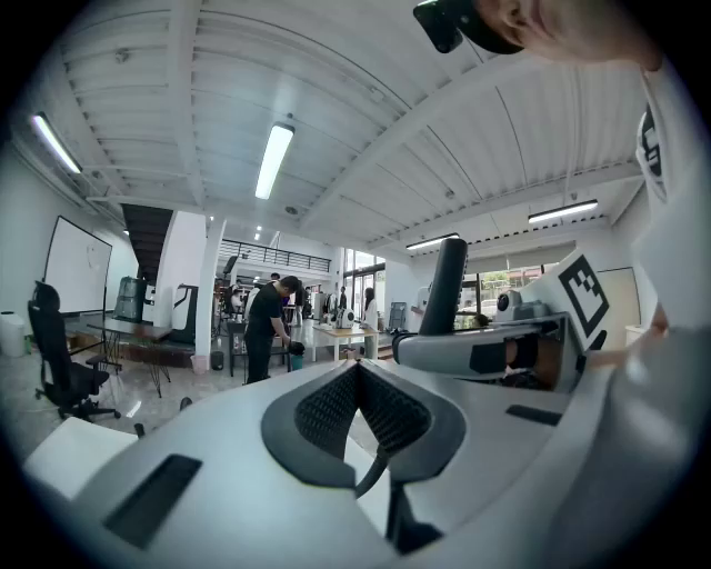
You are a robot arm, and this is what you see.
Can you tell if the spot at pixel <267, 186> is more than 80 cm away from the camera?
Yes.
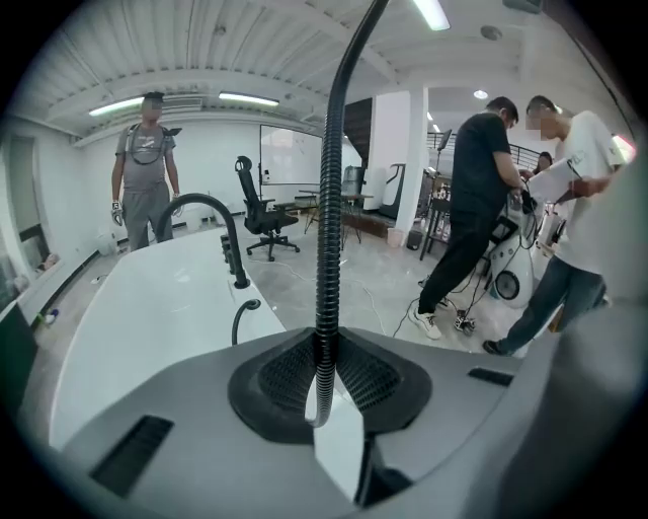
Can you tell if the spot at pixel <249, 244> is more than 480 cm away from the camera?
No.
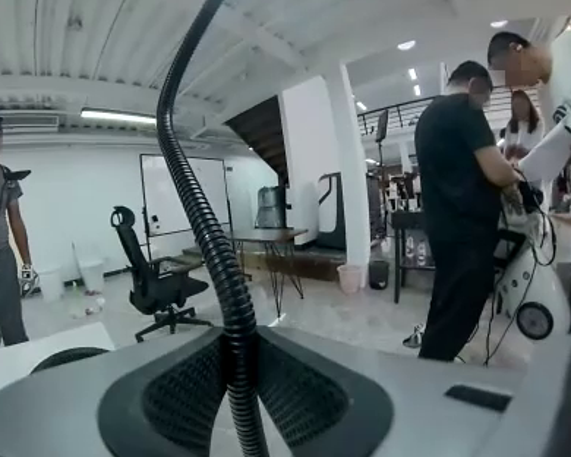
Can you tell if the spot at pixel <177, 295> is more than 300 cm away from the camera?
No.
